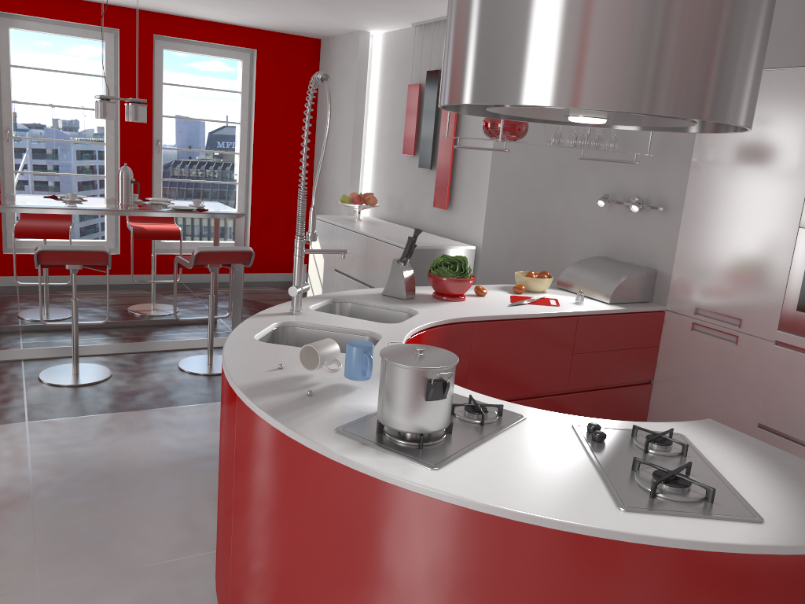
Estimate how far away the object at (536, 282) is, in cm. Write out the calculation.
Edges: (514, 276), (551, 284)
Actual size ≈ 19.9 cm
Apparent size = √((551 - 514)² + (284 - 276)²) = 38 px
Focal length ≈ 700 px
Depth = focal length × actual size / apparent size = 700 × 19.9 / 38 = 366.6 cm
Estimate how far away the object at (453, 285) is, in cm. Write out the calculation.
Edges: (427, 277), (474, 279)
Actual size ≈ 22.1 cm
Apparent size = √((474 - 427)² + (279 - 277)²) = 47 px
Depth = focal length × actual size / apparent size = 700 × 22.1 / 47 = 329.1 cm
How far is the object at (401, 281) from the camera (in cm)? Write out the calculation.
Edges: (398, 259), (398, 298)
Actual size ≈ 18.2 cm
Apparent size = 298 - 259 = 39 px
Depth = focal length × actual size / apparent size = 700 × 18.2 / 39 = 326.7 cm
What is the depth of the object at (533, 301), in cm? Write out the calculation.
Edges: (510, 300), (558, 301)
Actual size ≈ 23.5 cm
Apparent size = √((558 - 510)² + (301 - 300)²) = 48 px
Depth = focal length × actual size / apparent size = 700 × 23.5 / 48 = 342.7 cm
